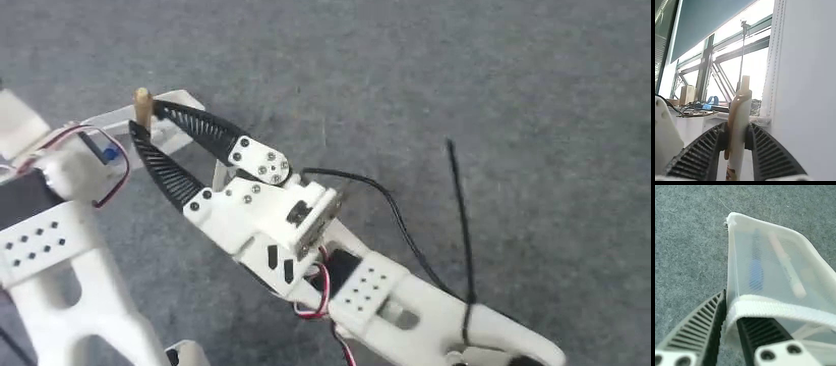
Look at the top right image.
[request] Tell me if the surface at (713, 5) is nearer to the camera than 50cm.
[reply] No.
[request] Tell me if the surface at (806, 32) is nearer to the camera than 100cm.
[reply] Yes.
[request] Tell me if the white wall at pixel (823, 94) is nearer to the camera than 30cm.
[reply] No.
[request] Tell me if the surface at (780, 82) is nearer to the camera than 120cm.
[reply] Yes.
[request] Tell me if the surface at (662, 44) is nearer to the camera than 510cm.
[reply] Yes.
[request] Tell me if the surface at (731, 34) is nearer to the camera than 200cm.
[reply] Yes.
